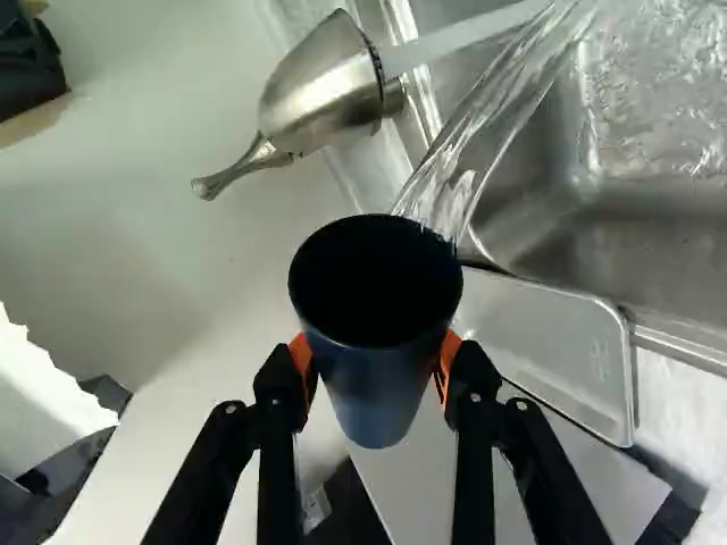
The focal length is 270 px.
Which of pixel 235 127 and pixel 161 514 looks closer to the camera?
pixel 161 514

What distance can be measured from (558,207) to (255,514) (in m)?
0.772

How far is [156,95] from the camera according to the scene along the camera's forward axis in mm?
326

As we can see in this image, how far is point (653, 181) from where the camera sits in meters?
0.333

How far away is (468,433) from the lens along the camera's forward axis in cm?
10.8

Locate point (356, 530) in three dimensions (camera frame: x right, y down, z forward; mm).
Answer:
(-26, 363, 394)

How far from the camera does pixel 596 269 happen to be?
11.32 inches

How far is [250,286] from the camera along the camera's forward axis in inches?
16.77

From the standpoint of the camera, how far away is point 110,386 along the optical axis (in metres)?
0.365

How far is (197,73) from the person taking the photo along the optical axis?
338 millimetres

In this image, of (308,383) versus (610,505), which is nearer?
(308,383)

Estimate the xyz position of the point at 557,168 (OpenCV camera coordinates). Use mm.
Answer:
(268, -168, 395)

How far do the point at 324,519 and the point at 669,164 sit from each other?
2.260 feet

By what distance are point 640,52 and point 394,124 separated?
0.287 metres

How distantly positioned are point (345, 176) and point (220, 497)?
0.411 metres

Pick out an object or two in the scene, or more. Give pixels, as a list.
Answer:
- silver metal faucet (324, 93)
- tapered dark-blue cup (381, 380)

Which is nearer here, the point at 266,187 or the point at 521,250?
the point at 521,250

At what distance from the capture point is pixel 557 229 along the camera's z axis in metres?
0.367
